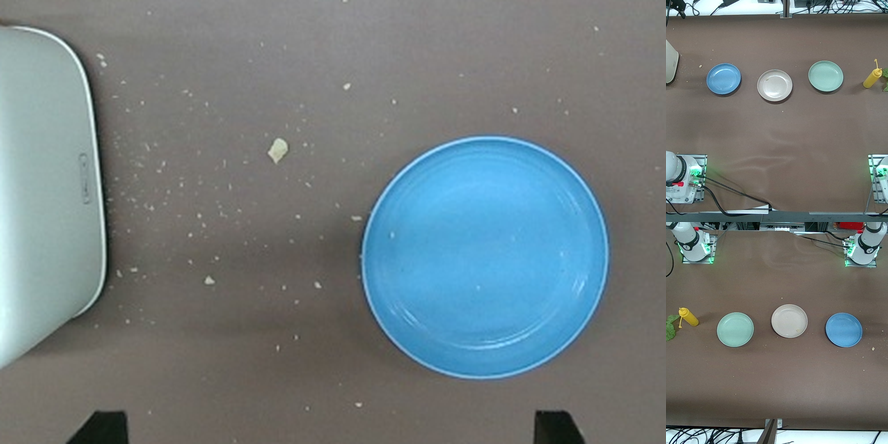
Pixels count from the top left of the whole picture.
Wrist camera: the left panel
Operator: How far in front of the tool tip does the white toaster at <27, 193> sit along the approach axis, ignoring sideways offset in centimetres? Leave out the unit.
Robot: 25.9
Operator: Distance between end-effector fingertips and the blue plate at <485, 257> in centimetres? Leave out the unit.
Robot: 41.5
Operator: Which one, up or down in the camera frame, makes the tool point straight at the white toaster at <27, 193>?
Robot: up
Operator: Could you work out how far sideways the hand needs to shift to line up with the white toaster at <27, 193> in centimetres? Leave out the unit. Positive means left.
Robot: 20.5
